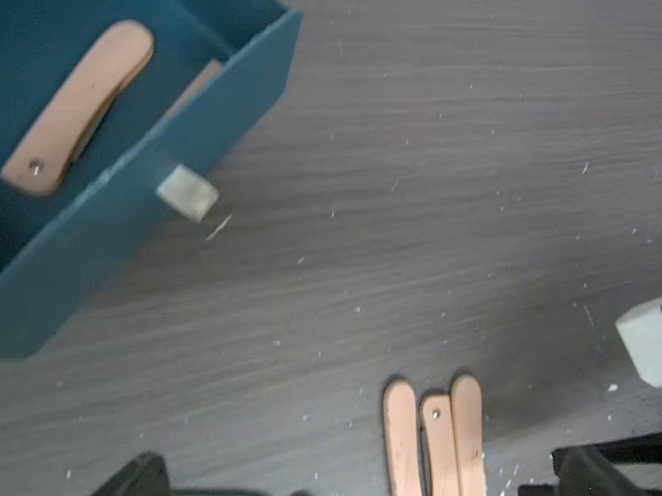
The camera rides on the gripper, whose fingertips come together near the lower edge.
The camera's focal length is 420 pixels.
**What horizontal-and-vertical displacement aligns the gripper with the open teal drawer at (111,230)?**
10.2 centimetres left and 1.3 centimetres up, then it's aligned.

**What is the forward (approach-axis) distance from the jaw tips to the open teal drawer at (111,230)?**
Around 9.6 centimetres forward.

